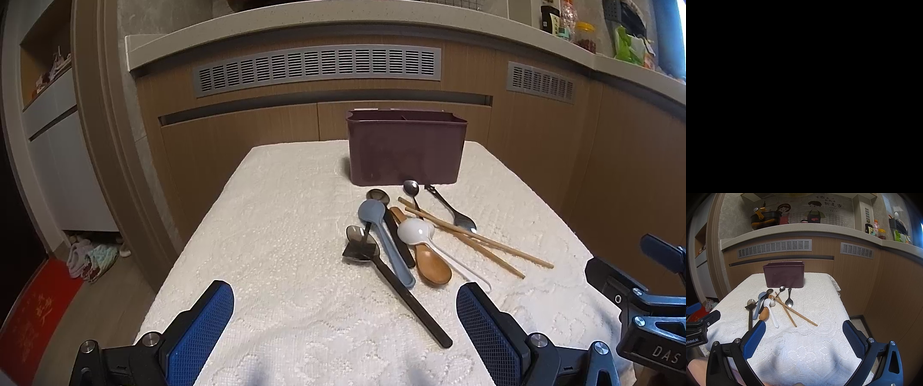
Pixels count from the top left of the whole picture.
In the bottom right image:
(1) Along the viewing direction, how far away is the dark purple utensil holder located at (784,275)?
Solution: Its depth is about 381 mm.
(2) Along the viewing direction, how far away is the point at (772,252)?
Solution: Its depth is about 552 mm.
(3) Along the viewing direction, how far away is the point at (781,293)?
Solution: Its depth is about 375 mm.
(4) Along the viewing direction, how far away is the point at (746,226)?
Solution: Its depth is about 746 mm.
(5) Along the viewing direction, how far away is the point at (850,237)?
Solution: Its depth is about 469 mm.
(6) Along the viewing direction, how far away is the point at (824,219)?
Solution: Its depth is about 819 mm.
